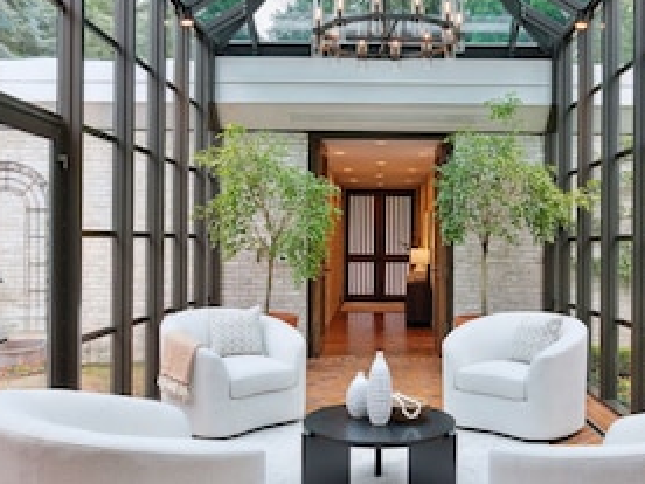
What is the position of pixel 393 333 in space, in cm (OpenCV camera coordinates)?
(112, 138, 1100)

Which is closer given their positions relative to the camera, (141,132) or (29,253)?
(29,253)

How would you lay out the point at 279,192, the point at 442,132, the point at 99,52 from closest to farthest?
1. the point at 99,52
2. the point at 279,192
3. the point at 442,132

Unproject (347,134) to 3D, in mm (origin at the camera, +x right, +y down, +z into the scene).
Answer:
(322, -1314, 8765)

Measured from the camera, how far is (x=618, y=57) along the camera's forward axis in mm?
5990

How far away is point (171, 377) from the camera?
199 inches

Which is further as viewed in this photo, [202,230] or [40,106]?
[202,230]

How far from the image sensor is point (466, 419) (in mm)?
5224

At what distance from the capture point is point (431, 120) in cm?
846

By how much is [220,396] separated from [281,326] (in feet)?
2.97

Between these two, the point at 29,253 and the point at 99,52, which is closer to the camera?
the point at 29,253

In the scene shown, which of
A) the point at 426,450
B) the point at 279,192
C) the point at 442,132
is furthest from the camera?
the point at 442,132

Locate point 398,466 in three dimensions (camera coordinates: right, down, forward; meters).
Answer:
(0.48, 1.38, 4.47)

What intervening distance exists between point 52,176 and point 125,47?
5.20 ft

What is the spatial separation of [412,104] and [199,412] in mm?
4750

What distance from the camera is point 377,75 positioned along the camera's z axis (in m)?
8.22

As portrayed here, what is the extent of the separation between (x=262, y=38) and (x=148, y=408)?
5790mm

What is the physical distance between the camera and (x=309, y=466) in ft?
12.9

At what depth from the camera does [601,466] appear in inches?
90.6

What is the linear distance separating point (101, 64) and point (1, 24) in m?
1.58

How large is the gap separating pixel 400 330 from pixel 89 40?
23.8 feet

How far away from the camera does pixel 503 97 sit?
26.5ft

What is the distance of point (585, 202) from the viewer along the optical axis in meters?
6.37
